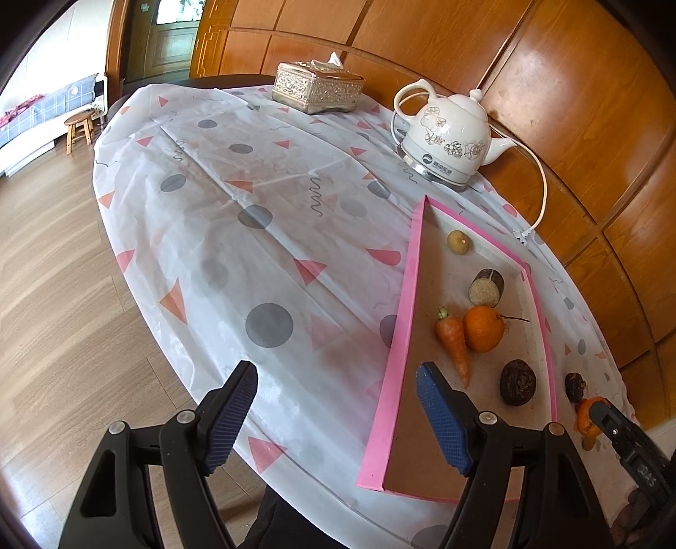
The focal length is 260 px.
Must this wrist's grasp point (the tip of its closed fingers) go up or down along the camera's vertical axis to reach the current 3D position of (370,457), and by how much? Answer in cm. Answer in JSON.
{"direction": "down", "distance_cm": 5.6}

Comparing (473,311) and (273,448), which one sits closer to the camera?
(273,448)

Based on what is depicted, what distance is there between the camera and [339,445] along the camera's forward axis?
140 millimetres

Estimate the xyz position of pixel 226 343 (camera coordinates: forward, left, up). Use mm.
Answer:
(156, 71, -32)

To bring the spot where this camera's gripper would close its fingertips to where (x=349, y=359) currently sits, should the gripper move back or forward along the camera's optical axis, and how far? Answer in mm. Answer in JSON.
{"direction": "forward", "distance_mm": 37}

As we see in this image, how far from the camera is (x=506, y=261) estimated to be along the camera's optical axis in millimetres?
303

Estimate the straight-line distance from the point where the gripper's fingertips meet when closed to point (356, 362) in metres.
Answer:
0.04

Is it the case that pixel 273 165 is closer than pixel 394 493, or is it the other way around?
pixel 394 493

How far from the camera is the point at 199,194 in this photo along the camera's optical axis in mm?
204

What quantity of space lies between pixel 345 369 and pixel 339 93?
531 millimetres

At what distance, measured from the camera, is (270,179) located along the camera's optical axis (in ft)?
0.82

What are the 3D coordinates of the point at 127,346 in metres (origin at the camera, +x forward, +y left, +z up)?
(0.547, 0.589, -0.149)

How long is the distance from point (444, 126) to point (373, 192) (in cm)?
20.2

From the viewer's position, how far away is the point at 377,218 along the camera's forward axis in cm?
27.2

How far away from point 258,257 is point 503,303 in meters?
0.28

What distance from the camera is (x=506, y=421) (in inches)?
6.90

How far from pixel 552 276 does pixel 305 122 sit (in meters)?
0.56

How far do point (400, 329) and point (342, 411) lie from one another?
0.07 meters

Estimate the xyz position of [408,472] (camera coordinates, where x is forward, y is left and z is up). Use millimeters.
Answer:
(132, -46, -113)

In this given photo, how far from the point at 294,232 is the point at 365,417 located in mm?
155

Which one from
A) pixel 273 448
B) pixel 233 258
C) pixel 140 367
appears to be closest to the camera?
pixel 273 448

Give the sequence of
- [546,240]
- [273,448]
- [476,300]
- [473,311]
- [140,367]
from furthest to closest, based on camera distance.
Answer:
[140,367] > [546,240] > [476,300] > [473,311] > [273,448]

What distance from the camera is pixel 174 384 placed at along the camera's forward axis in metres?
0.56

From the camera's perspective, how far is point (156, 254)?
0.17 meters

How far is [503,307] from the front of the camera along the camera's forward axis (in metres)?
0.26

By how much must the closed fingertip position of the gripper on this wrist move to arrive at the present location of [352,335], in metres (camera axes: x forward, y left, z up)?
(0.048, -0.012, 0.006)

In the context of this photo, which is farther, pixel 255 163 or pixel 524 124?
pixel 524 124
